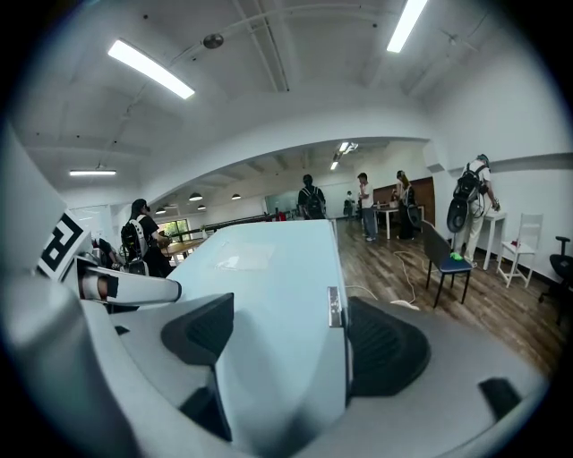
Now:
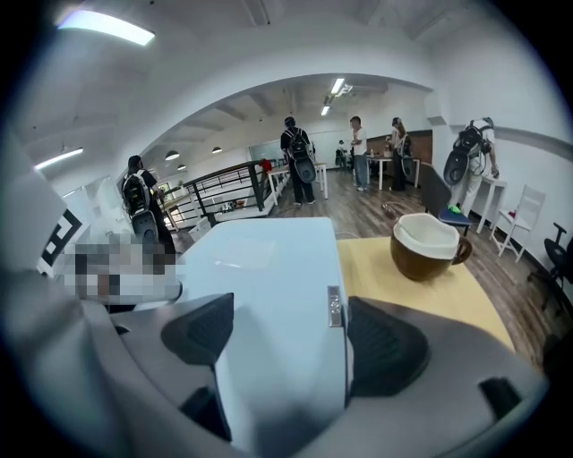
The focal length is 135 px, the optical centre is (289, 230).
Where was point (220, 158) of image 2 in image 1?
[238, 204]
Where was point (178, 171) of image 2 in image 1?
[198, 210]
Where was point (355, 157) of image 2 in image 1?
[363, 210]
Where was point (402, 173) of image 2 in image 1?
[408, 222]
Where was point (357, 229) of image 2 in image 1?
[367, 282]
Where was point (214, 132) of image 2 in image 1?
[235, 181]
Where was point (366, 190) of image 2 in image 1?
[375, 240]
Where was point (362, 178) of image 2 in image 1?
[370, 228]
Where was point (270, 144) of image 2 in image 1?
[284, 194]
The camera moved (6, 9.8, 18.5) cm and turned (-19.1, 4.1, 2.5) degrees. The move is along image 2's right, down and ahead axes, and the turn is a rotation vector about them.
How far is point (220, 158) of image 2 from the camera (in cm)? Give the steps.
Match in image 1: (238, 204)
Lens distortion: too large to triangulate
Depth by eye ≈ 541.2 cm
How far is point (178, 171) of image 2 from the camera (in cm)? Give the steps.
Match in image 1: (198, 210)
Lens distortion: too large to triangulate
Depth by eye ≈ 510.3 cm
